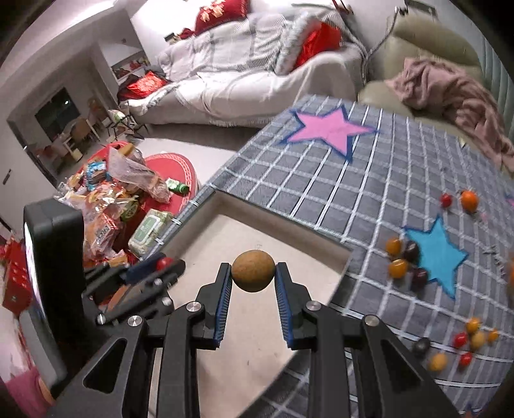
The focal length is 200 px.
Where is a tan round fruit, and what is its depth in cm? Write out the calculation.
Position in the image: (252, 270)
Edges: (237, 286), (269, 254)
Size in pixels = √((269 - 237)² + (286 - 254)²) = 45 px
Physical size ≈ 2.7 cm
Distance from the camera = focal length · physical size / size in pixels = 200 · 2.7 / 45 = 12.0 cm
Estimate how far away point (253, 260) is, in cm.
11.4
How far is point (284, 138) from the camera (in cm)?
37.8
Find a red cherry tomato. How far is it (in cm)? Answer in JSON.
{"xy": [164, 261], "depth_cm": 19.3}
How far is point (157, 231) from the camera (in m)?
0.51
